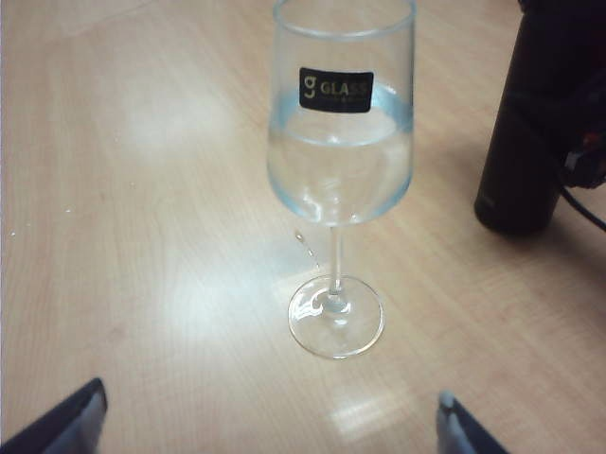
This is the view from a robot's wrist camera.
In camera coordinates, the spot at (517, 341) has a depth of 0.313 m.
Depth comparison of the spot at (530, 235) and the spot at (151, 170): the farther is the spot at (151, 170).
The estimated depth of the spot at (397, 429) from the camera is 0.273 m.
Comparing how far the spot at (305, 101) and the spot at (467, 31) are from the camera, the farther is the spot at (467, 31).
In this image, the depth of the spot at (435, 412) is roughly 0.280 m.
